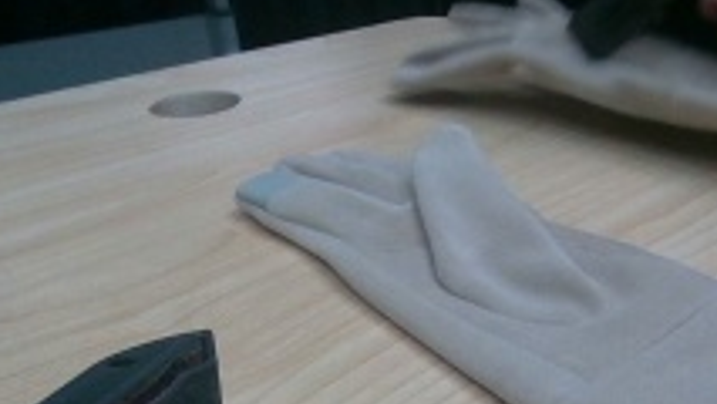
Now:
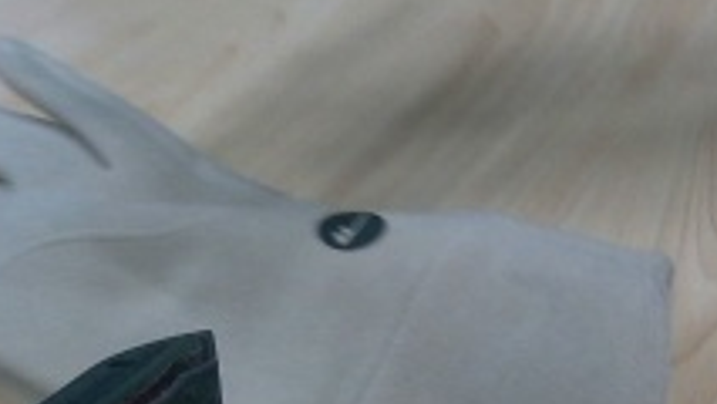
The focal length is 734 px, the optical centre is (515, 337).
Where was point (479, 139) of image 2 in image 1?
out of view
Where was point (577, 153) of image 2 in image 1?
out of view
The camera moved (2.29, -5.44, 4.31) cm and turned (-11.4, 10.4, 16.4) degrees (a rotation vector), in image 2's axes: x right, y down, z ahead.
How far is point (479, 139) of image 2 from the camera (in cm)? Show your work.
Same point in image 1: out of view, so can't triangulate
Depth ≈ 24.7 cm
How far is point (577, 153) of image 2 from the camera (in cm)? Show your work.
Same point in image 1: out of view, so can't triangulate
Depth ≈ 23.5 cm
